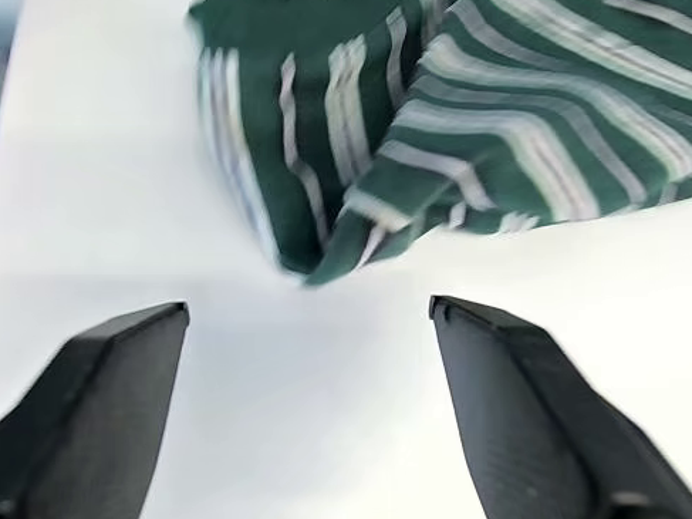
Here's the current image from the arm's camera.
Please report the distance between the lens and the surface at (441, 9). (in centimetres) 17.3 cm
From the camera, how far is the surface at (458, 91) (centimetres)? 15.2 cm
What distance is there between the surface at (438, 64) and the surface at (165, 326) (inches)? 5.1 in
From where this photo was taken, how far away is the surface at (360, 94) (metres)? 0.157 m
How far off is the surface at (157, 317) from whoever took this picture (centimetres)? 8.5 cm
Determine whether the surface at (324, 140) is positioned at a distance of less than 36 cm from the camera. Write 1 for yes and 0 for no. 1
